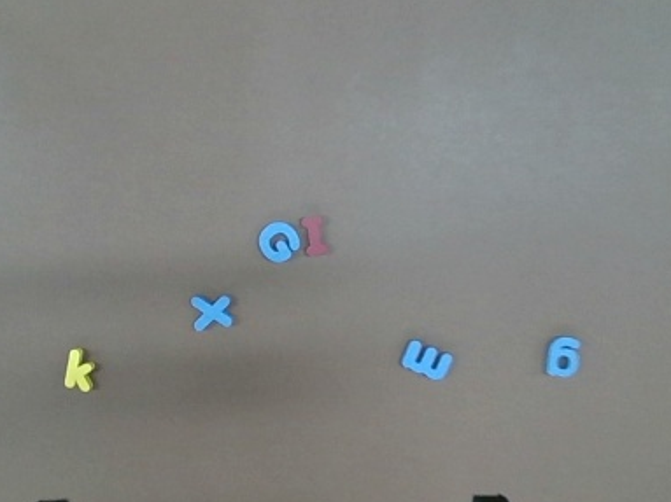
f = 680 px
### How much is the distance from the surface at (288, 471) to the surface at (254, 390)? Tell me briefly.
Close to 0.075 meters.

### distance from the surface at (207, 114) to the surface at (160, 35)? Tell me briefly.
Roughly 0.073 meters.

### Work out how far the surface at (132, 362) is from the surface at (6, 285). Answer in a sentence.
They're about 0.125 meters apart.

